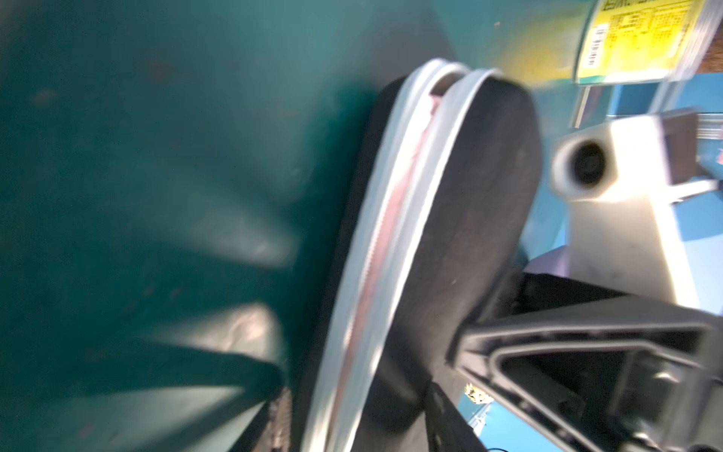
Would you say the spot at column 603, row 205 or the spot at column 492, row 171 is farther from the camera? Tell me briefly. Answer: the spot at column 603, row 205
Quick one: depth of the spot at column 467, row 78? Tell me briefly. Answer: Depth: 73 mm.
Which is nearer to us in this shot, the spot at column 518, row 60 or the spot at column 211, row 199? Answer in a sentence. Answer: The spot at column 211, row 199 is the nearer one.
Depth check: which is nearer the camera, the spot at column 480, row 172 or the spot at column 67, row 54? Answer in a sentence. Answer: The spot at column 67, row 54 is in front.
